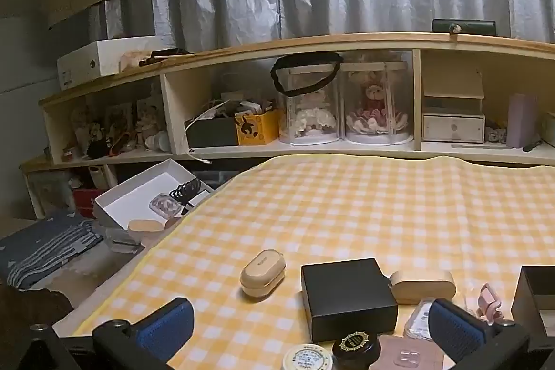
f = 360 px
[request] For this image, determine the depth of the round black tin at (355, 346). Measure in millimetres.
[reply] The camera is 344 millimetres from the round black tin at (355, 346).
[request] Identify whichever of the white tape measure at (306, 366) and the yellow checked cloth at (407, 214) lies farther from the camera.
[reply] My answer is the yellow checked cloth.
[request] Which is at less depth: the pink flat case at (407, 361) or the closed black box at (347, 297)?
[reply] It's the pink flat case.
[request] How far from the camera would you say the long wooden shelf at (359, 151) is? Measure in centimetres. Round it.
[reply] Looks like 86 centimetres.
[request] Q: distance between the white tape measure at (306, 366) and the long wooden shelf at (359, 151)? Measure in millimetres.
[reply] 627 millimetres
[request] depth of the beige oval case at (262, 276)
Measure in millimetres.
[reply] Its depth is about 449 millimetres.
